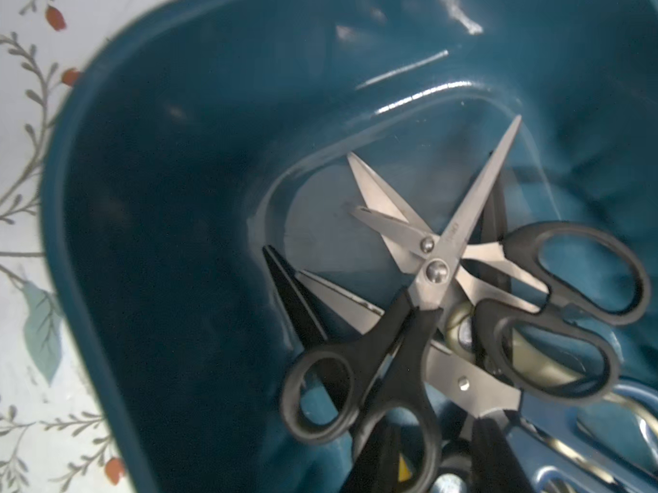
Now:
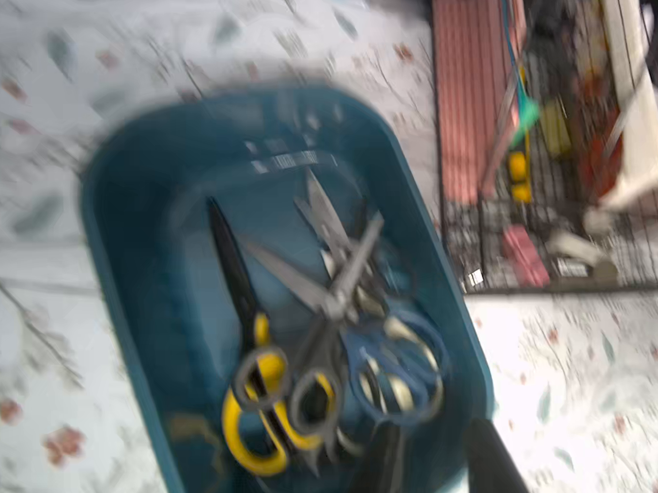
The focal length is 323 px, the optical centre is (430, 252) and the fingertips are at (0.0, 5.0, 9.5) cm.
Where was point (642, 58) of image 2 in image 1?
out of view
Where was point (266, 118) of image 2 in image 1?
[381, 7]
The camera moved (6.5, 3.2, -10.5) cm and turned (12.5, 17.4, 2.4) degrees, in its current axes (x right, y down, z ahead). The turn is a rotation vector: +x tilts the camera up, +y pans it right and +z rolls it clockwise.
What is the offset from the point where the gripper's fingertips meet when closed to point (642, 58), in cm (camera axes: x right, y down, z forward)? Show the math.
In image 1: out of view, so can't triangulate
Estimated depth ≈ 21.6 cm
Right of the camera ≈ 14.2 cm
Down from the camera ≈ -12.2 cm
From the fingertips = (right, down, depth) - fingertips = (14.2, -12.2, 21.6) - (0.0, 5.0, 9.5) = (14.2, -17.2, 12.1) cm
Between the fingers? no
